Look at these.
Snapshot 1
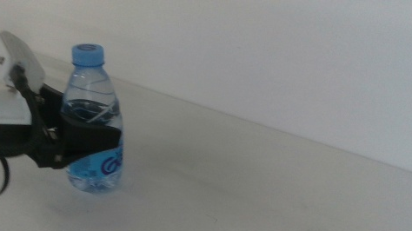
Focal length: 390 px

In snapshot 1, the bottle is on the left.
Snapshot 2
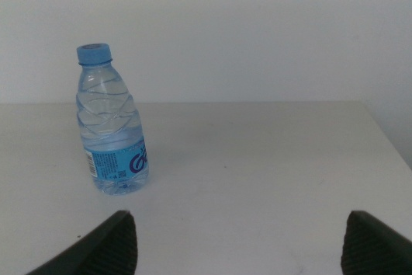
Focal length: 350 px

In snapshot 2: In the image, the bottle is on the left.
